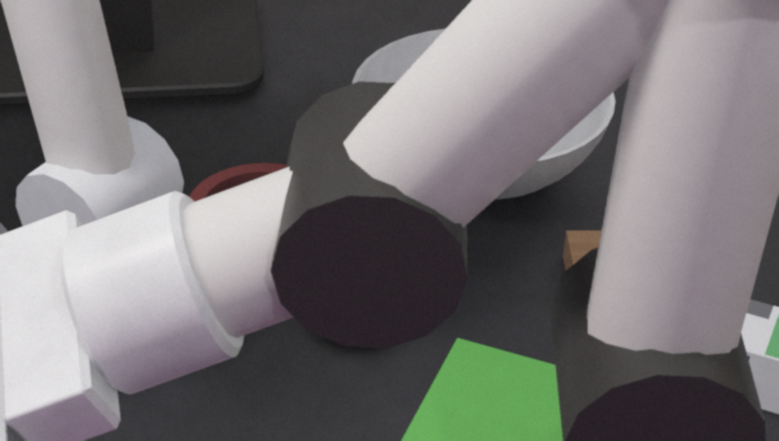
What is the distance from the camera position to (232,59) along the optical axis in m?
1.060

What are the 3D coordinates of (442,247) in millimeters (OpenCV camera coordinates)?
(20, 10, 517)

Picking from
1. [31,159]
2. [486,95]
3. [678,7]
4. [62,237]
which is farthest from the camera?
[31,159]

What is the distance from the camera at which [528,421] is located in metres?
0.762

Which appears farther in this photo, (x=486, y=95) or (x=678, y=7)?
(x=486, y=95)

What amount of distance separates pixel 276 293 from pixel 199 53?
1.833 feet

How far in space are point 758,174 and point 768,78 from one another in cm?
3.8

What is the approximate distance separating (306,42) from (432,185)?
0.620 m

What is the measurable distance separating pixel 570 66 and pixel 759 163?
6.9cm

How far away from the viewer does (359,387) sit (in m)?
0.787

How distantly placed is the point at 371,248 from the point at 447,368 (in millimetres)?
289

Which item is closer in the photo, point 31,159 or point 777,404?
point 777,404

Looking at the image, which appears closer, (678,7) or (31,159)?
(678,7)

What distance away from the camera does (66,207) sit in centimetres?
71.6

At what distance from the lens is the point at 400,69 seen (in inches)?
39.03

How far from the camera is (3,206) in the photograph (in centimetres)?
91.8

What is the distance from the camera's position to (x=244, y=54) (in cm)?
106.6

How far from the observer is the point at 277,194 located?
540mm

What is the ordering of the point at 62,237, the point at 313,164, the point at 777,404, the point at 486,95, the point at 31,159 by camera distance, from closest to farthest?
the point at 486,95 → the point at 313,164 → the point at 62,237 → the point at 777,404 → the point at 31,159

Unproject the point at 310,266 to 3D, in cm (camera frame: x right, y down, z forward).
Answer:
(-3.0, 1.8, 52.4)

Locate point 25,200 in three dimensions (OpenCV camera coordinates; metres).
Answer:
(-0.192, -0.010, 0.732)

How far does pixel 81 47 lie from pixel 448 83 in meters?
0.269

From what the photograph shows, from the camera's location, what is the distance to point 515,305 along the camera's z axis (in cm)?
84.8
